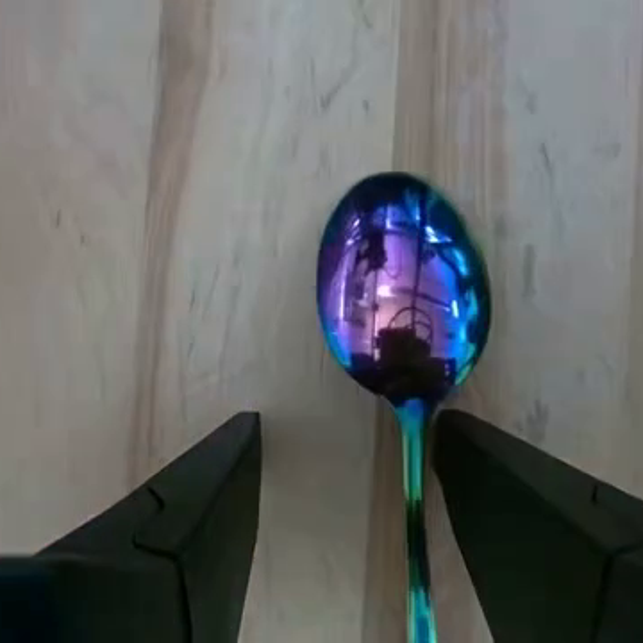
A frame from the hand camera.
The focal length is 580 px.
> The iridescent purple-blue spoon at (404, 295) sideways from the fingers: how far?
right 0.8 centimetres
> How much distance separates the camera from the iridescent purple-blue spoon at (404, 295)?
9.2 centimetres
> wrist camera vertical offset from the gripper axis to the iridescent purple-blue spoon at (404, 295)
up 2.9 centimetres
